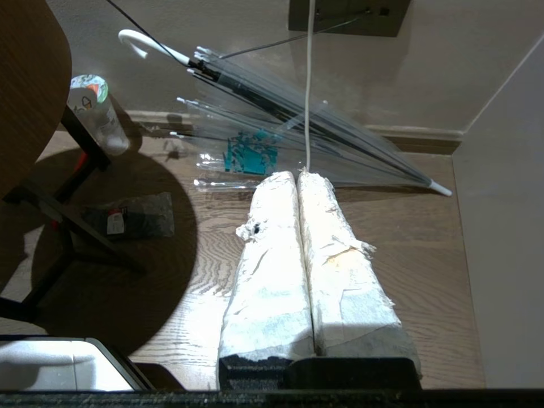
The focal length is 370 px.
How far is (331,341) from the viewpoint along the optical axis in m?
0.074

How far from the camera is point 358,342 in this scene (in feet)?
0.242

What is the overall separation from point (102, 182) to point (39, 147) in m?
0.536

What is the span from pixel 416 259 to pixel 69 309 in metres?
0.737

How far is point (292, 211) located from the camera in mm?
102

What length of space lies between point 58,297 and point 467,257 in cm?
87.1

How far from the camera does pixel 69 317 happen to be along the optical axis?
717 mm

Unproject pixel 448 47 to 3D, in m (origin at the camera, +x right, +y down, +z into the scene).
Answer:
(0.304, -0.270, 0.632)

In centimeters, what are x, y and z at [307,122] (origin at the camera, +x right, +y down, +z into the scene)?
(6.2, -14.4, 64.9)

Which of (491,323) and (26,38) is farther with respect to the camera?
(491,323)

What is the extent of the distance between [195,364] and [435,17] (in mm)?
729

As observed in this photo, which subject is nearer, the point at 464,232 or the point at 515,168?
the point at 515,168

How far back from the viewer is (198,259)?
2.562 ft

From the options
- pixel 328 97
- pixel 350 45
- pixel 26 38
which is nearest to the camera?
pixel 26 38

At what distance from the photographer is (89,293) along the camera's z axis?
29.11 inches

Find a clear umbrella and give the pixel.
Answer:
[296,136]

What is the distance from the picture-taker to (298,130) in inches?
26.67

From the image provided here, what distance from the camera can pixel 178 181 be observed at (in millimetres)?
869
